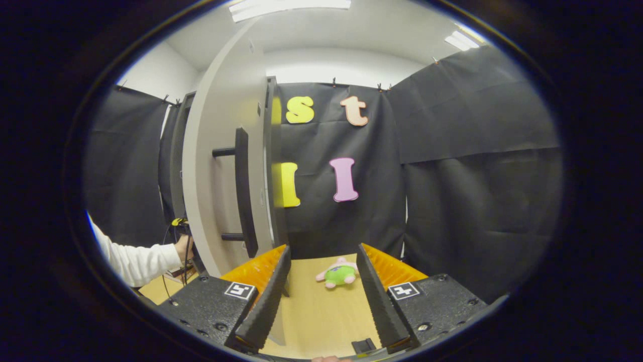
| pixel x=437, y=109 or pixel x=310, y=115 in front | Pixel x=437, y=109. |
| pixel x=368, y=92 range from camera | 37.2 inches. |
| pixel x=351, y=65 z-depth | 38.0 inches. |
| line length pixel x=368, y=92 to pixel x=310, y=115 | 18.5 inches. |
